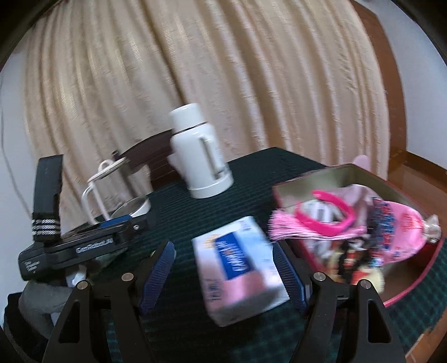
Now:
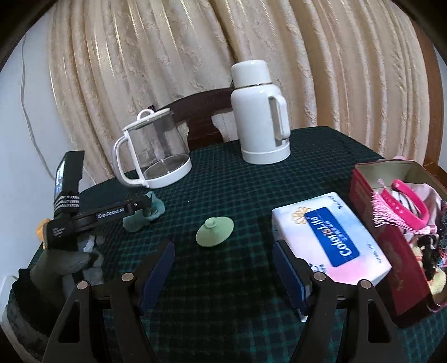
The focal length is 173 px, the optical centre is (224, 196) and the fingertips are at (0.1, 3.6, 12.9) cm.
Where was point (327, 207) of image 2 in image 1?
[236, 231]
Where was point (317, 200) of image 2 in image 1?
[228, 226]
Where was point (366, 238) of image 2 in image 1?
[265, 254]
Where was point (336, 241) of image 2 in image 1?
[232, 260]
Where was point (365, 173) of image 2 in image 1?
[285, 191]
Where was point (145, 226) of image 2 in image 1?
[112, 262]
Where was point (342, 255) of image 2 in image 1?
[234, 270]
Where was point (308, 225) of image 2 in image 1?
[214, 248]
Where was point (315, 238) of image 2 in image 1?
[217, 258]
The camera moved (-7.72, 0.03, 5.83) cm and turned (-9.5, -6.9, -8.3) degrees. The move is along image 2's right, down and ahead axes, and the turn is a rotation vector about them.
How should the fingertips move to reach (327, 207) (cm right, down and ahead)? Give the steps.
In image 1: (236, 231)
Lens distortion: too large to triangulate
Depth ≈ 16.7 cm
Right of the camera ≈ 11.5 cm
Down from the camera ≈ 1.2 cm
Offset = (right, down, depth) − fingertips = (11.5, 1.2, 16.7) − (0.1, 3.6, 12.9) = (11.4, -2.4, 3.8) cm
Would the fingertips close on that exact spot? no
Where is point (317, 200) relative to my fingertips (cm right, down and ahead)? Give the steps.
In image 1: (228, 226)
Lens distortion: too large to triangulate
Depth ≈ 18.0 cm
Right of the camera ≈ 10.8 cm
Down from the camera ≈ 0.5 cm
Offset = (right, down, depth) − fingertips = (10.8, 0.5, 18.0) − (0.1, 3.6, 12.9) = (10.7, -3.1, 5.1) cm
Would the fingertips close on that exact spot? no
